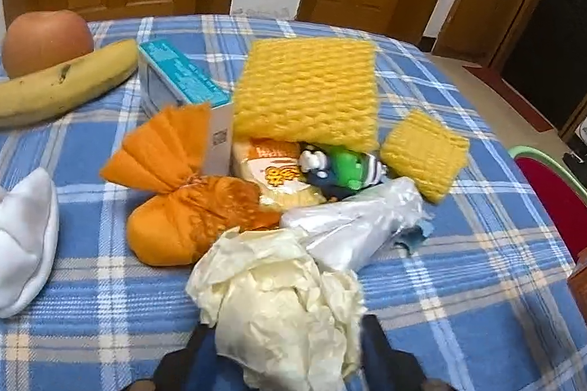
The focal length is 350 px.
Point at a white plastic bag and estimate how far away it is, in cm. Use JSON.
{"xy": [354, 222], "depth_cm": 14.7}
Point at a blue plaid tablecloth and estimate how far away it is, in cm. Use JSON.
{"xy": [17, 368], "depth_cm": 10.2}
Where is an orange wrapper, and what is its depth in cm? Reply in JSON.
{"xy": [185, 200], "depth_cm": 14.0}
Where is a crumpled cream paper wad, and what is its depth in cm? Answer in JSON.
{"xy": [278, 307], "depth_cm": 10.2}
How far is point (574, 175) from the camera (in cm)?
164.4
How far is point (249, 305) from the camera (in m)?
0.102
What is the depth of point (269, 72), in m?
0.177
